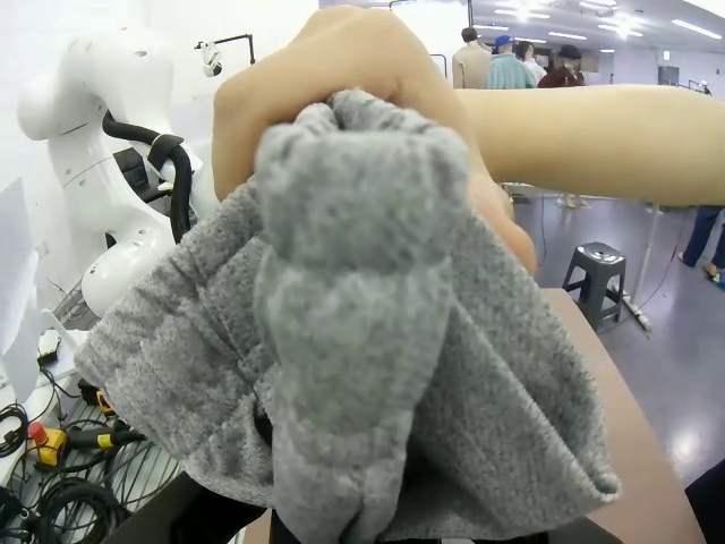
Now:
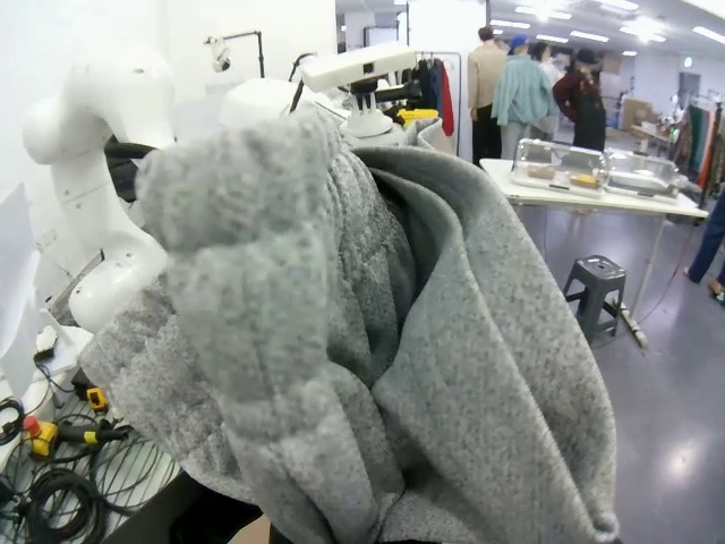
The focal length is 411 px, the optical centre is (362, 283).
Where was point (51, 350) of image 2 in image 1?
[54, 353]
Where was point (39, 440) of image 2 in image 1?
[46, 448]
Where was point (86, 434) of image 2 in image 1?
[100, 438]
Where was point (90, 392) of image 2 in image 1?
[98, 395]
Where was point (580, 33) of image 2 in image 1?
[559, 33]
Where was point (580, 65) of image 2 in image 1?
[564, 61]
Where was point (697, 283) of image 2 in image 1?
[692, 267]
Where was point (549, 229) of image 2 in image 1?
[542, 224]
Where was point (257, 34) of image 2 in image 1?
[248, 37]
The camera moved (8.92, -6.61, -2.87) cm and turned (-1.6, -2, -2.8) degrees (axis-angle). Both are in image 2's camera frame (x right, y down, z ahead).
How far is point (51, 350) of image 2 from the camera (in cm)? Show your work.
Same point in image 1: (54, 353)
Lens distortion: too large to triangulate
Estimated depth ~ 87.0 cm
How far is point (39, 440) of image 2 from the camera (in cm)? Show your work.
Same point in image 1: (46, 448)
Lens distortion: too large to triangulate
Estimated depth ~ 66.3 cm
